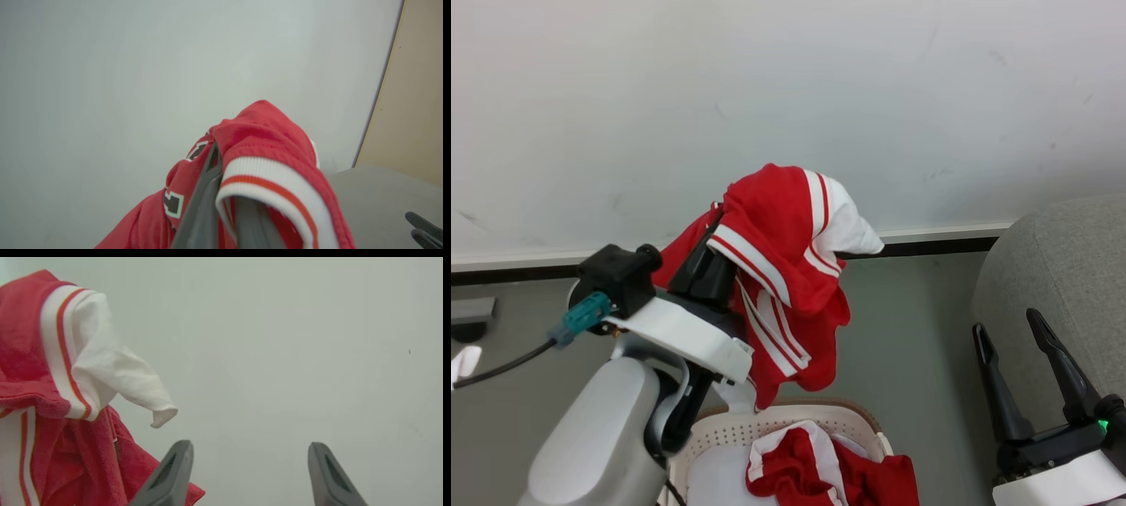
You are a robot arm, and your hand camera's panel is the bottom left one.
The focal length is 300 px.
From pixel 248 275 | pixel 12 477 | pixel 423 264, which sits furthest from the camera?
pixel 248 275

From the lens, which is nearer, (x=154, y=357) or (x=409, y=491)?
(x=409, y=491)

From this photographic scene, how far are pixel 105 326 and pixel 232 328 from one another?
0.511 metres

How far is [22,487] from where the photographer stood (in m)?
0.179

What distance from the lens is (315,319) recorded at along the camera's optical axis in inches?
24.38

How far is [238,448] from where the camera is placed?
2.357ft

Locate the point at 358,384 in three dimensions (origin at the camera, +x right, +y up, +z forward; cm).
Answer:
(28.7, -0.4, 59.9)

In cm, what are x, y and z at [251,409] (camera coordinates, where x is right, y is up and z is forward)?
(7.1, -6.6, 69.3)

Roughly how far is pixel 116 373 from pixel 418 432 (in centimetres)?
61.3

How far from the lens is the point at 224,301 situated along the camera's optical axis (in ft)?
2.259

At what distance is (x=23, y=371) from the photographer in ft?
0.603

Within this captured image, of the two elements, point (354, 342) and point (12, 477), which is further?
point (354, 342)

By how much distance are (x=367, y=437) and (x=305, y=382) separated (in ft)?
0.599

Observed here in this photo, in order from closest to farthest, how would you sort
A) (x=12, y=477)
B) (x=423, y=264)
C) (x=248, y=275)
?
(x=12, y=477), (x=423, y=264), (x=248, y=275)

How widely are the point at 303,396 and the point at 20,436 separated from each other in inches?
21.78

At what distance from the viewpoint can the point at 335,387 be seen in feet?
2.023

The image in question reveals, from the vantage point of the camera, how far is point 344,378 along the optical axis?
60.9 cm

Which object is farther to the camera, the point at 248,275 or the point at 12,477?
the point at 248,275

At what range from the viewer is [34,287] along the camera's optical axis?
0.655ft

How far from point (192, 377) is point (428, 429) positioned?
21.32 inches

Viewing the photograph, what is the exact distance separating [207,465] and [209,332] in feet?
1.100

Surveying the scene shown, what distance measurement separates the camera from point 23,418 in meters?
0.181

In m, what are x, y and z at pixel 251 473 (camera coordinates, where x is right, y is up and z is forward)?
(0.075, -0.232, 0.714)
